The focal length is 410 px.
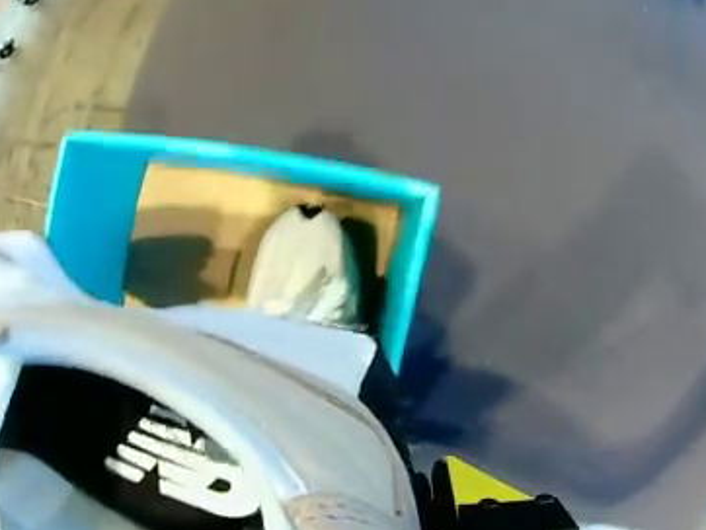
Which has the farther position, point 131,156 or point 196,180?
point 196,180

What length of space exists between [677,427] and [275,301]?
22.45 inches

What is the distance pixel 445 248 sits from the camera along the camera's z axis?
408mm

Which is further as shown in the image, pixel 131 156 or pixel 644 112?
pixel 644 112

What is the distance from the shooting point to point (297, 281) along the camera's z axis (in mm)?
337

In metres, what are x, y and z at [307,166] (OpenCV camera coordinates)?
(-0.031, -0.065, 0.265)

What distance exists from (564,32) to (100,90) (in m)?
0.550

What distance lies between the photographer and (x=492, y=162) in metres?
0.400

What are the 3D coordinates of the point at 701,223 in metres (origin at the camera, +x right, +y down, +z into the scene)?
(0.451, -0.069, 0.399)

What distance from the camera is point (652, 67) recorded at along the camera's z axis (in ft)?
1.255

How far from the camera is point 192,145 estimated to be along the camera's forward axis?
0.264m

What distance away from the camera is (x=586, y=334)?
413 millimetres

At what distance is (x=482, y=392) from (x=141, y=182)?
43.5cm

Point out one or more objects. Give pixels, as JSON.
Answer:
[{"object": "white shoe", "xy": [125, 412]}]

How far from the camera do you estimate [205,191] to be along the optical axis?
39.8cm

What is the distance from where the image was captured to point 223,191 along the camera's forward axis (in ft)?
1.306

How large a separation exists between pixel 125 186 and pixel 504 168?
1.269 ft
